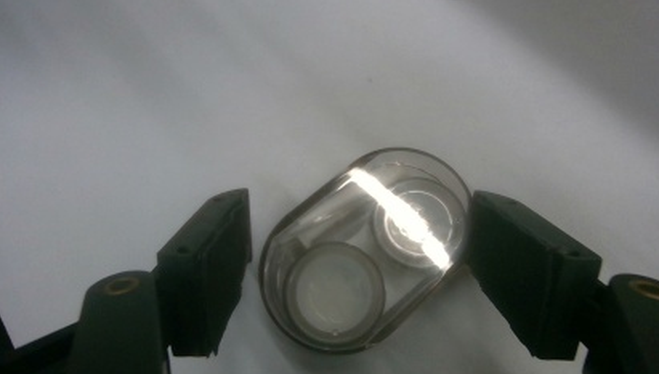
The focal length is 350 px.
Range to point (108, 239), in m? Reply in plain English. 0.112 m.
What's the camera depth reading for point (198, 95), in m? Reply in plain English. About 0.129 m.
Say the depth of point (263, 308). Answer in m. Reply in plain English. The camera is 0.103 m from point (263, 308).
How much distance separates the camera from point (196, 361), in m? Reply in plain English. About 0.099 m from the camera.
